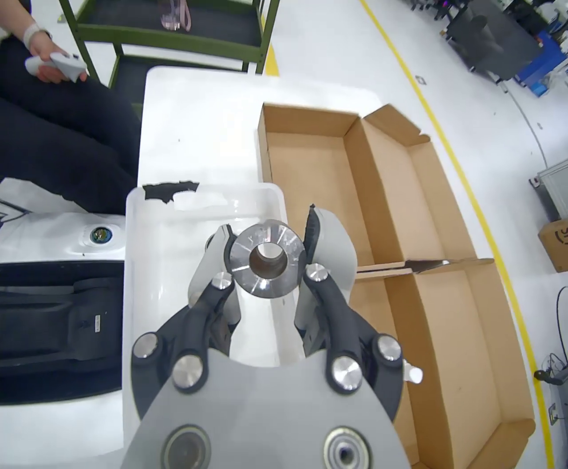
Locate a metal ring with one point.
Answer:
[285,245]

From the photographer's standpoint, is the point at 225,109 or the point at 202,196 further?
the point at 225,109

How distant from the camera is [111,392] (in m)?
0.428

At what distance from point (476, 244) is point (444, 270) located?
1458 millimetres

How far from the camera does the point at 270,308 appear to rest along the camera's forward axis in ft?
1.112

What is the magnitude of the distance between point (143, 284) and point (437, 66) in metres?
3.211

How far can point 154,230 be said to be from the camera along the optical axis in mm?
338

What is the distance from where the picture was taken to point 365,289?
0.383 meters

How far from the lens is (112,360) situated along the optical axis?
51.9 cm

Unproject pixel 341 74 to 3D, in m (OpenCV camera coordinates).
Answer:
(0.503, -1.149, 1.607)

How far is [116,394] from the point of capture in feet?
1.410

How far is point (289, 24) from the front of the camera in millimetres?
1691

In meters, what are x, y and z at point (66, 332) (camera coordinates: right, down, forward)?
(-0.530, 0.277, 0.496)

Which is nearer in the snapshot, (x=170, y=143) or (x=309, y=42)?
(x=170, y=143)

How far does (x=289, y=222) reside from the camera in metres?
0.394

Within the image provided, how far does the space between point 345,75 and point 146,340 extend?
2.042 metres

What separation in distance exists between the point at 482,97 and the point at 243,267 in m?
3.469
